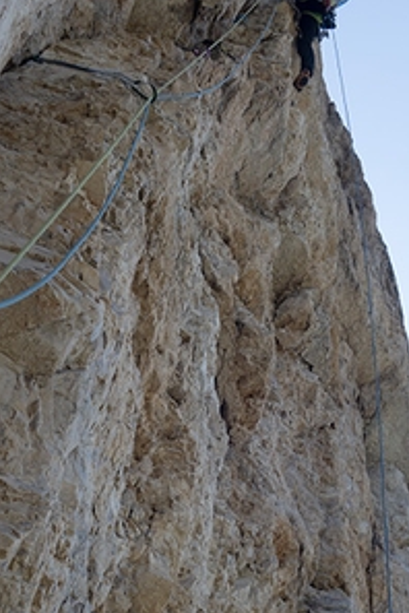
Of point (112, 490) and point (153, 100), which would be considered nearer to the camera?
point (112, 490)

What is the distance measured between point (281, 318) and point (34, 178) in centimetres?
476

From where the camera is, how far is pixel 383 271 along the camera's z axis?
40.3 feet

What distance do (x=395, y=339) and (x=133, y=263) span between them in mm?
6837

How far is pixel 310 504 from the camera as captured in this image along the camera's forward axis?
321 inches

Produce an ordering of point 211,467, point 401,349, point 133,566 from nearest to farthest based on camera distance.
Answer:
1. point 133,566
2. point 211,467
3. point 401,349

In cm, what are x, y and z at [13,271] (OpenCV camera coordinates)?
(-71, -13, 408)

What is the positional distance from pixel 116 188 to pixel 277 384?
4.07 meters

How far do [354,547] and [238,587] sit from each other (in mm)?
1994

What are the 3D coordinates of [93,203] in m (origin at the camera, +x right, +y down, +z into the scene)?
(-0.49, -0.45, 4.89)

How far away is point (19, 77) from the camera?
5560 mm

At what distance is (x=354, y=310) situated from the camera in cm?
1082

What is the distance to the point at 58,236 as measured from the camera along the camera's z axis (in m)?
4.52

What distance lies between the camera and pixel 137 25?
728cm

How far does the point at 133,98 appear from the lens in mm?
5770

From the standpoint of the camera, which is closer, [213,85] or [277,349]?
[213,85]

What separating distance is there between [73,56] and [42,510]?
3.25m

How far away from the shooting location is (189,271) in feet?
21.8

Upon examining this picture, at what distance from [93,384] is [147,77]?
8.81 feet

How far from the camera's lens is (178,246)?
6.31m

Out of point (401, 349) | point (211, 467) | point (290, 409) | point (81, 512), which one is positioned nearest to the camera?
point (81, 512)

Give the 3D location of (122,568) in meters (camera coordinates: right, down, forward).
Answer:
(-0.38, 1.22, 4.97)

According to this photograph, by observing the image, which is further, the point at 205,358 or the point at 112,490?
the point at 205,358
